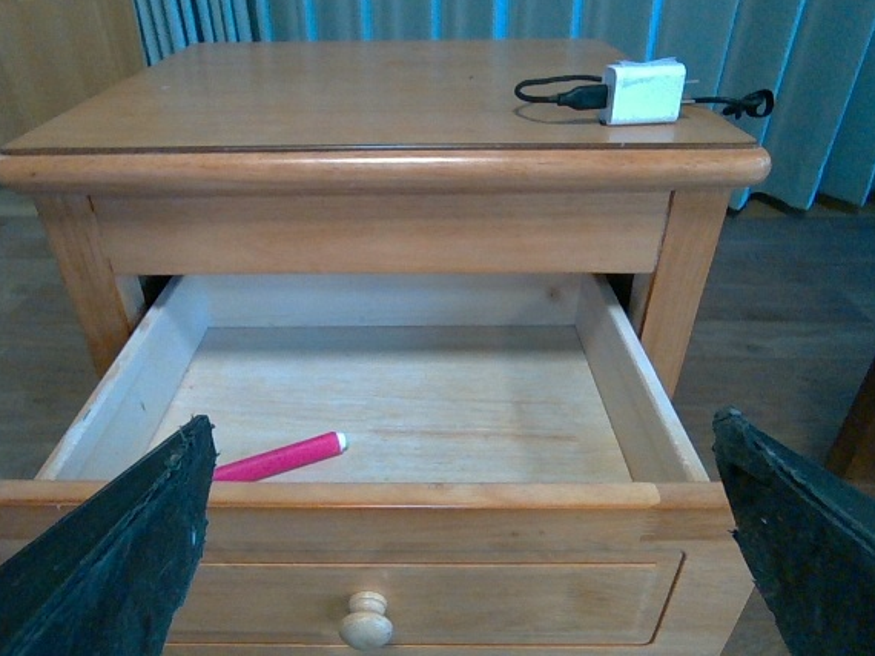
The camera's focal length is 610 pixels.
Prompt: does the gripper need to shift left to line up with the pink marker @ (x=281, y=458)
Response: yes

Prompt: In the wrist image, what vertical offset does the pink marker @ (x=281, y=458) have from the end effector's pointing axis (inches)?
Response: Estimate: 9.0 in down.

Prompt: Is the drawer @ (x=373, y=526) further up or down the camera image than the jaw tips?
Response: In the camera image, the drawer @ (x=373, y=526) appears further down.

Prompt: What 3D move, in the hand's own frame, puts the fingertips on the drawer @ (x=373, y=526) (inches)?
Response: Move the gripper 0.9 in left, 6.0 in down and 4.2 in forward.

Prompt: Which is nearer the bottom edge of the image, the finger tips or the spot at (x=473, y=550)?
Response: The spot at (x=473, y=550) is closer to the bottom edge than the finger tips.

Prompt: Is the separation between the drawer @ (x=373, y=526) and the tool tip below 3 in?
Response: no

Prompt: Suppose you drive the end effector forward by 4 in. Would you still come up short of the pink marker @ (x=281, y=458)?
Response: yes

